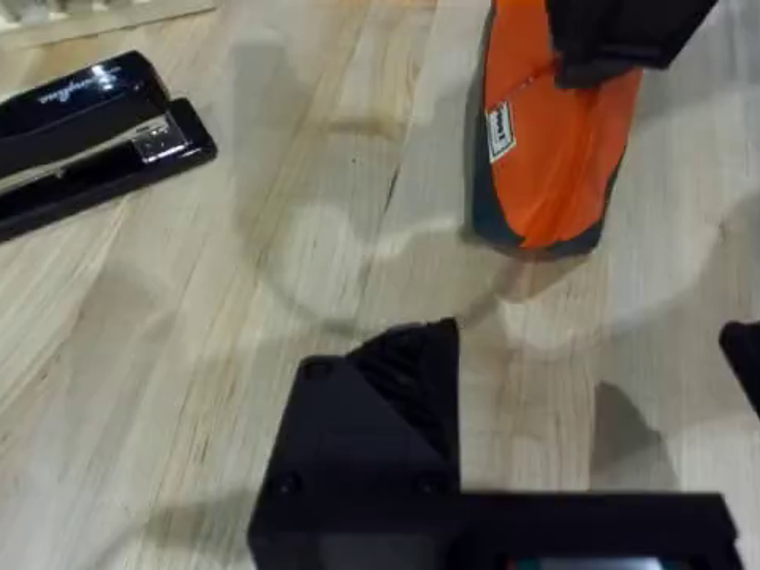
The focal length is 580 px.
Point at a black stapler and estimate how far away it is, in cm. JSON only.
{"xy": [91, 135], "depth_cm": 28.6}
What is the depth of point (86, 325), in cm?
29.0
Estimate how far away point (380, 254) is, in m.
0.328
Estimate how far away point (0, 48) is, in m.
0.350
